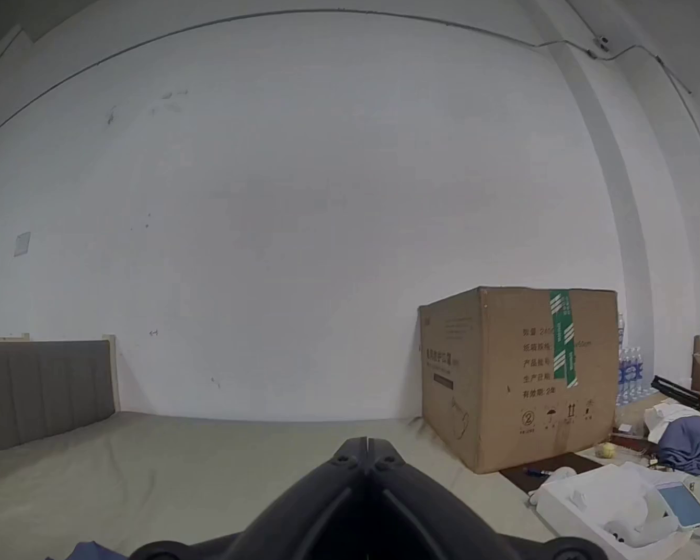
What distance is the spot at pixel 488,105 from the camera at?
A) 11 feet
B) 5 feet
B
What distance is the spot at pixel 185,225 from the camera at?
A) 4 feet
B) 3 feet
A
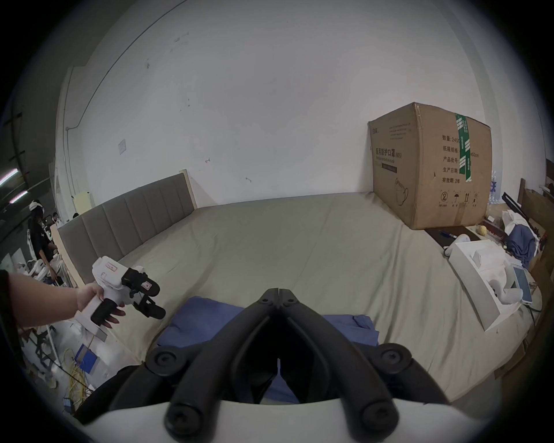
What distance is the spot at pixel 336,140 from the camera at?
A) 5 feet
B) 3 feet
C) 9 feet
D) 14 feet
B
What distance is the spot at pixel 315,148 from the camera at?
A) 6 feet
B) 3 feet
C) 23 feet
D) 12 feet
B
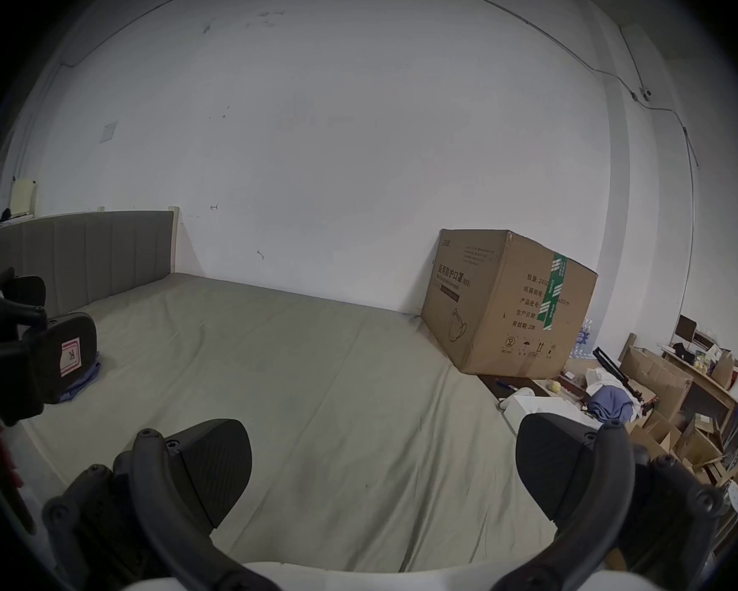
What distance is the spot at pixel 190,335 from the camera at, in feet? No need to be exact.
2 feet
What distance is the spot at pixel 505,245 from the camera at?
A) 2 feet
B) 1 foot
A
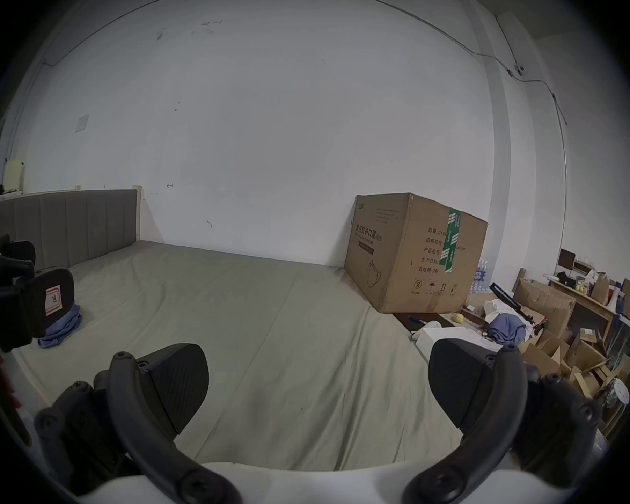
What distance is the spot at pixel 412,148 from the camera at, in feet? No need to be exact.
4 feet
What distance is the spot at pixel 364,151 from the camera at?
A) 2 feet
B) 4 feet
B
